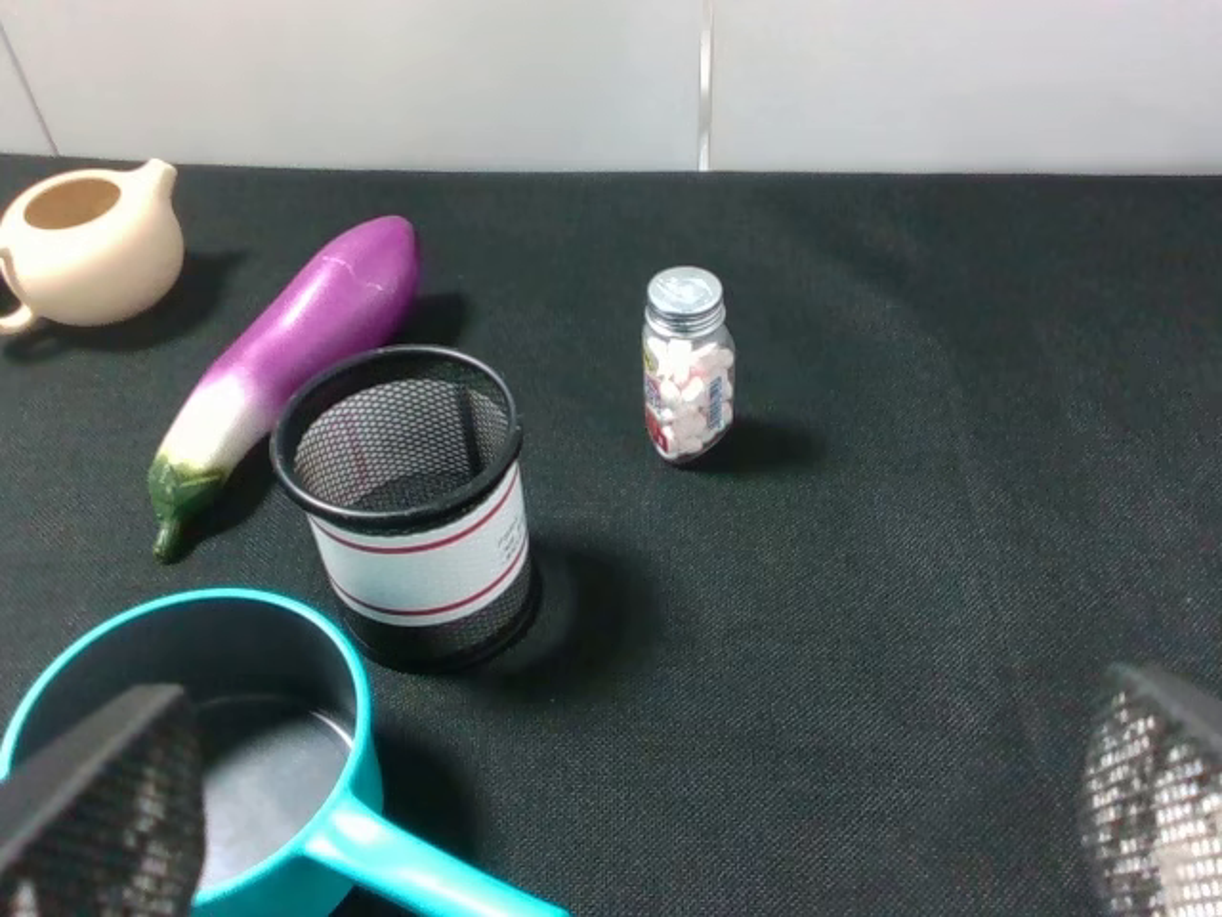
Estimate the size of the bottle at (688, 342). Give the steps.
True size ≈ 8.9 cm
Endpoints: (688, 266), (688, 461)
Size in pixels = 461 − 266 = 195 px
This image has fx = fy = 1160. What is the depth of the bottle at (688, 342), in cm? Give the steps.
Depth = focal length × true size / size in pixels = 1160 × 8.9 / 195 = 52.9 cm
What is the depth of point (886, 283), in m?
0.608
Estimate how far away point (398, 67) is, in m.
0.682
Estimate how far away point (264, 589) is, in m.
0.484
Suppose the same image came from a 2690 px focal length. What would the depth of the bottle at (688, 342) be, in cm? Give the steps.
Depth = focal length × true size / size in pixels = 2690 × 8.9 / 195 = 122.8 cm
